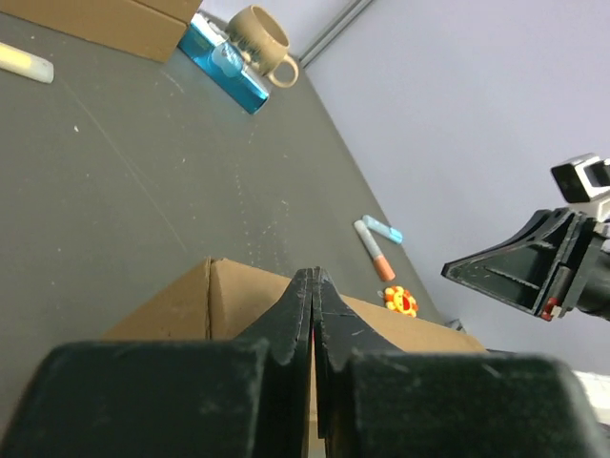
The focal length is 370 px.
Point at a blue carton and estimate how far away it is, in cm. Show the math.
Position in the image: (208, 47)
Endpoints: (212, 77), (237, 51)
Apparent size = √((237 − 212)² + (77 − 51)²) = 36 px
Real size ≈ 5.7 cm
Depth = focal length × real size / apparent size = 370 × 5.7 / 36 = 58.6 cm
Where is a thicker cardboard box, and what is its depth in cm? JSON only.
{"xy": [219, 298], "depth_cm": 13.8}
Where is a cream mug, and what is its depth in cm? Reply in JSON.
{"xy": [261, 40], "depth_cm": 57.7}
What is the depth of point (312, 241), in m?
0.549
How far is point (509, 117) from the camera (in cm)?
70.4
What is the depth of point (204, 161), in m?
0.458
